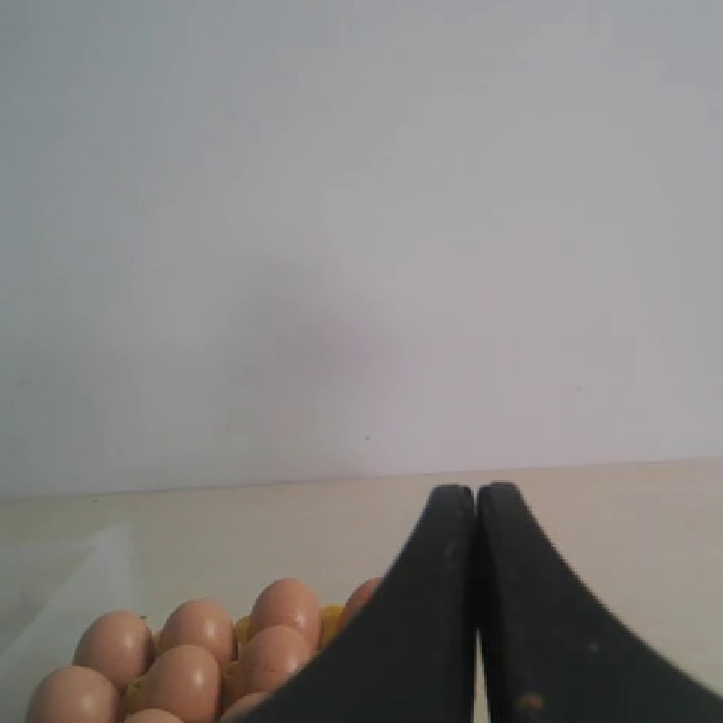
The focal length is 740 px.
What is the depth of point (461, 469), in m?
0.74
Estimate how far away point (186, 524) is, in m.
0.66
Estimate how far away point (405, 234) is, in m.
0.66
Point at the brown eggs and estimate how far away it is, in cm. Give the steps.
Location: (198, 663)
Opposite edges: (147, 673), (220, 691)
Size in the image = √((220 - 147)² + (691 - 673)²) = 75 px
True size ≈ 3.7 cm
Distance from the camera = focal length · true size / size in the image = 740 · 3.7 / 75 = 36.5 cm
